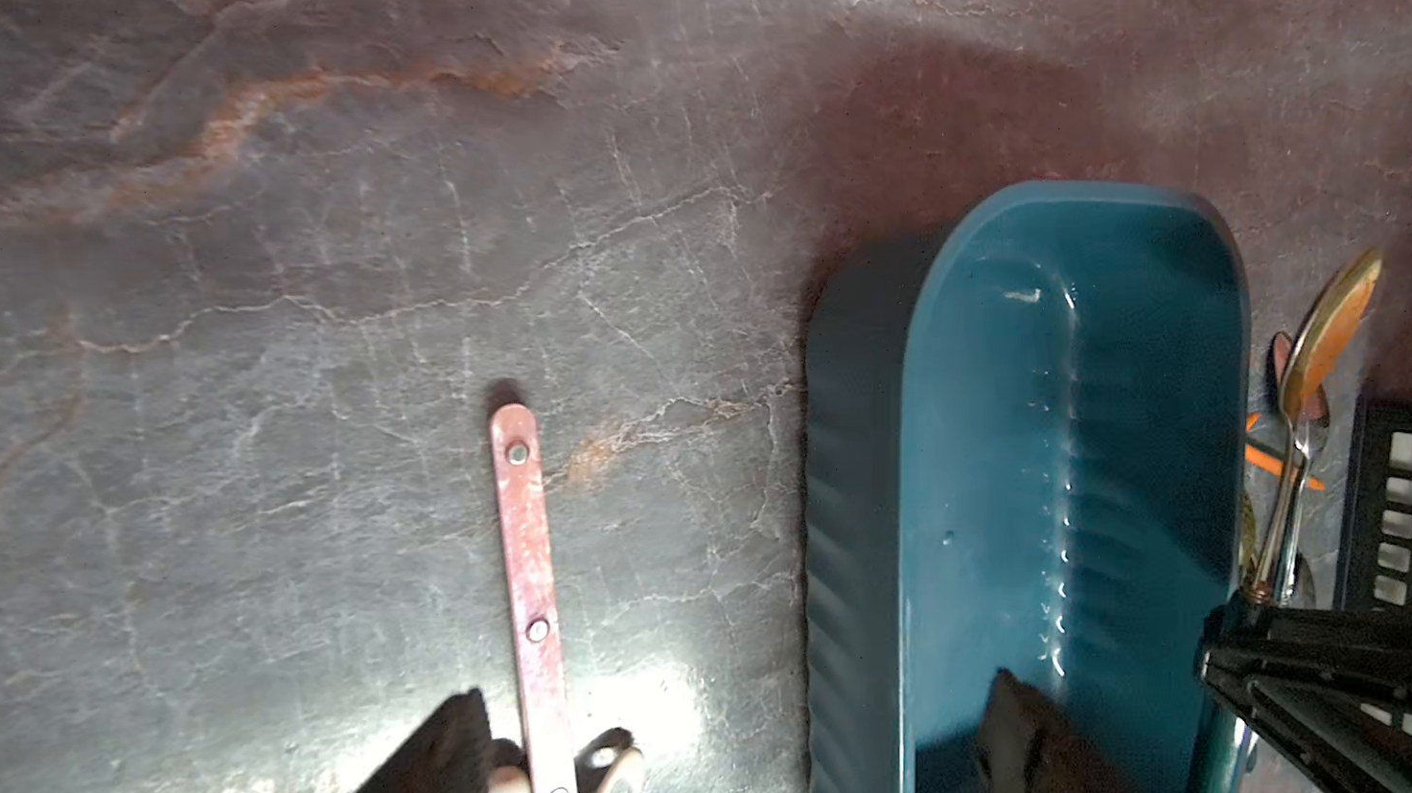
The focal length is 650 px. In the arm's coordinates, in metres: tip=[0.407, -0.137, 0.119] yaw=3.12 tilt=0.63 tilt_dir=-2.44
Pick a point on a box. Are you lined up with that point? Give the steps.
Box: at (864, 542)
Spot straight below the gripper: (567, 517)
Gap right in the image ≈ 0.071 m
Gap up in the image ≈ -0.005 m
Image right, in the arm's axes = (cos(yaw), sin(yaw)) = (cos(3.12), sin(3.12)) = (-1.000, 0.022)
Image up, in the arm's axes = (-sin(yaw), cos(yaw)) = (-0.022, -1.000)
Move = gap right * image right + gap up * image up = 0.071 * (-1.000, 0.022) + (-0.005) * (-0.022, -1.000) = (-0.071, 0.007) m
Target = tip + move = (0.407, -0.137) + (-0.071, 0.007) = (0.336, -0.130) m
Length of the move = sqrt((-0.071)^2 + 0.007^2) = 0.071 m
Lined up (within 0.02 m)? 0.071 >= 0.02, so no
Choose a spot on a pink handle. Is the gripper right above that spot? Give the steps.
Pink handle: at (530, 561)
Spot straight below the gripper: (567, 517)
Gap right in the image ≈ -0.012 m
Gap up in the image ≈ -0.007 m
Image right, in the arm's axes = (cos(yaw), sin(yaw)) = (cos(3.12), sin(3.12)) = (-1.000, 0.022)
Image up, in the arm's axes = (-sin(yaw), cos(yaw)) = (-0.022, -1.000)
Move = gap right * image right + gap up * image up = -0.012 * (-1.000, 0.022) + (-0.007) * (-0.022, -1.000) = (0.012, 0.007) m
Target = tip + move = (0.407, -0.137) + (0.012, 0.007) = (0.419, -0.130) m
Length of the move = sqrt(0.012^2 + 0.007^2) = 0.014 m
Lined up (within 0.02 m)? 0.014 < 0.02, so yes
